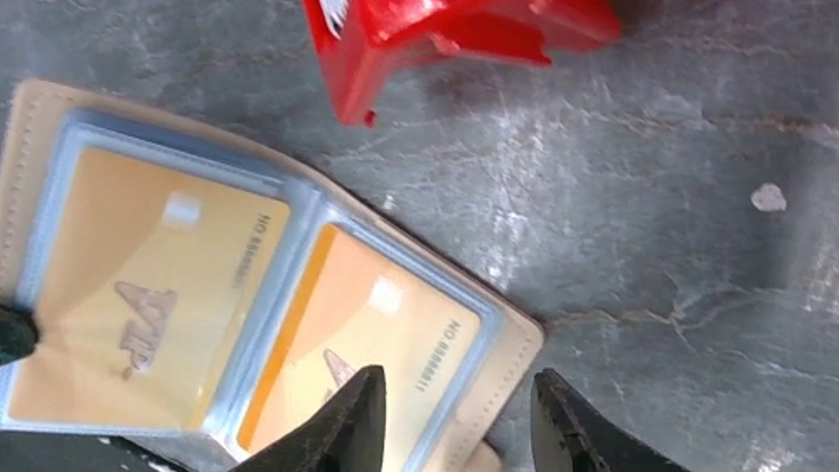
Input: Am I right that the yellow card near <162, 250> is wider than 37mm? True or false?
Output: true
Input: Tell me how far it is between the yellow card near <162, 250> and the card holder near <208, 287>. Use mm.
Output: 17
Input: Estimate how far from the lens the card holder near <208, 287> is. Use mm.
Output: 189
